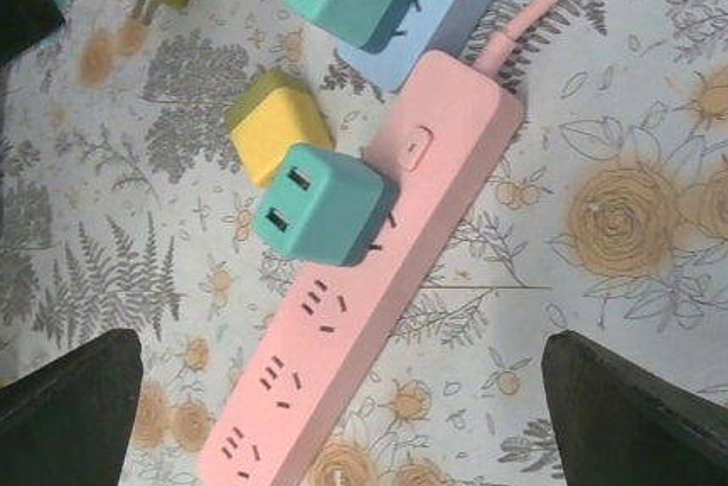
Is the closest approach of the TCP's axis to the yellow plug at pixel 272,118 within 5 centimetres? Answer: No
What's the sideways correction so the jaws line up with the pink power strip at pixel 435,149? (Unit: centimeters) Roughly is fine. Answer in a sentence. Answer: With respect to the gripper tips, the lateral displacement of the pink power strip at pixel 435,149 is 4 centimetres right.
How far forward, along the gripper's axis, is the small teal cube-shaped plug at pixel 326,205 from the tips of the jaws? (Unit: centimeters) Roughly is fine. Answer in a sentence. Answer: The approach depth from the fingertips to the small teal cube-shaped plug at pixel 326,205 is about 10 centimetres.
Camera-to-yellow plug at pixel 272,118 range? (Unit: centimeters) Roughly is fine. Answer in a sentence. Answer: The distance from the camera to the yellow plug at pixel 272,118 is 35 centimetres.
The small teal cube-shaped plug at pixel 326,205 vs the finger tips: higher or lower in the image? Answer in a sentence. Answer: The small teal cube-shaped plug at pixel 326,205 is higher in the image.
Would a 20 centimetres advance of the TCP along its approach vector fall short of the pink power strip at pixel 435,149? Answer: No
